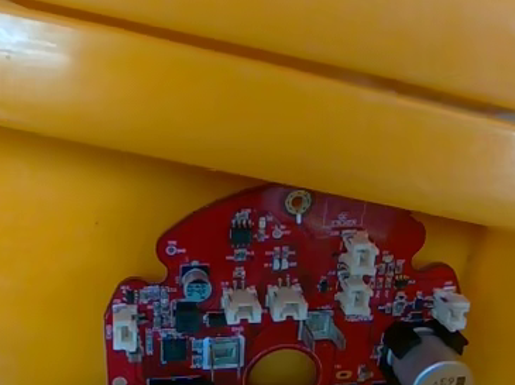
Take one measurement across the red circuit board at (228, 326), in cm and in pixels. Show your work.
Actual span ≈ 7.2 cm
Opposite edges: (111, 303), (379, 357)
Apparent span = √((379 - 111)² + (357 - 303)²) = 273 px
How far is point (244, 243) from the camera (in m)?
0.131
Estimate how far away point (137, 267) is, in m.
0.142
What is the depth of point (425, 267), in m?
0.142
